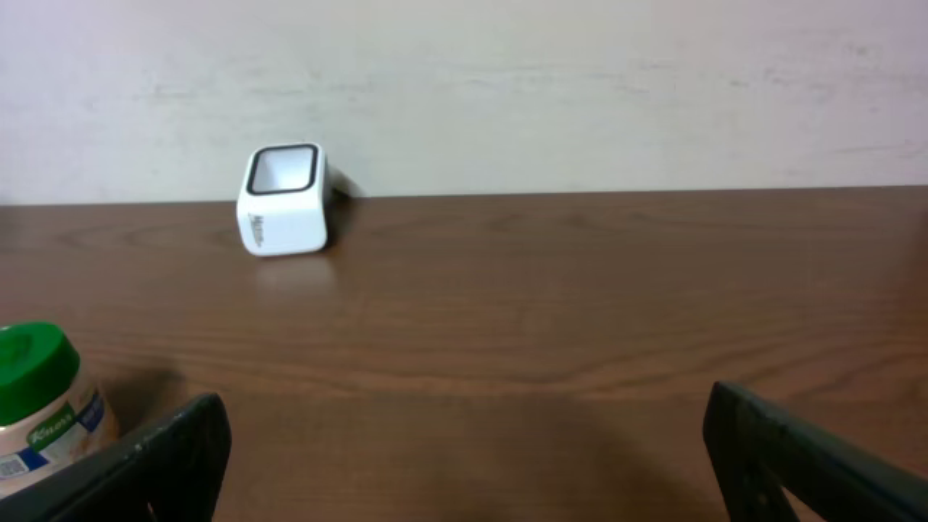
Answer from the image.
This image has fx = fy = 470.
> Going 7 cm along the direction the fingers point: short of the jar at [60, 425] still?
yes
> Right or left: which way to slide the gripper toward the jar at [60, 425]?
left
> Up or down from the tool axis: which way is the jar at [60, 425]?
down
